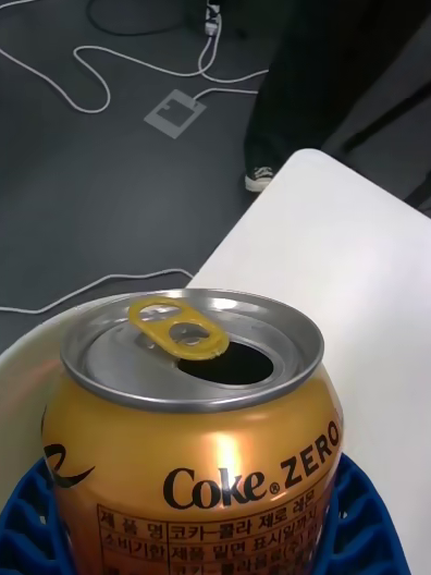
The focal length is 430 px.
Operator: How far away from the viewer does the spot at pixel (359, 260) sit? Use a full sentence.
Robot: Measured from the camera, the spot at pixel (359, 260) is 0.59m away.
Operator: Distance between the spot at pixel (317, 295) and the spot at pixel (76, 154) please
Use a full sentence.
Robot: The Euclidean distance from the spot at pixel (317, 295) to the spot at pixel (76, 154) measures 1.29m.
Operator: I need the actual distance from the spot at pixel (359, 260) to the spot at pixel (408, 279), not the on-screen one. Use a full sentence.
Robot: The real-world distance between the spot at pixel (359, 260) and the spot at pixel (408, 279) is approximately 0.07m.
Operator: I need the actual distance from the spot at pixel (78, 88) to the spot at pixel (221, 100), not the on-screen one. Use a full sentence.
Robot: The spot at pixel (78, 88) and the spot at pixel (221, 100) sit about 0.58m from each other.
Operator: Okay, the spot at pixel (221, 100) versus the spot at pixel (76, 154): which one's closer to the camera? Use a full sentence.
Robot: Out of the spot at pixel (221, 100) and the spot at pixel (76, 154), closest to the camera is the spot at pixel (76, 154).
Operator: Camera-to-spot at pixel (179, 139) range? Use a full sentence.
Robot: Judging by eye, the spot at pixel (179, 139) is 1.68m from the camera.
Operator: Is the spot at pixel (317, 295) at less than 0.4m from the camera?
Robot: No
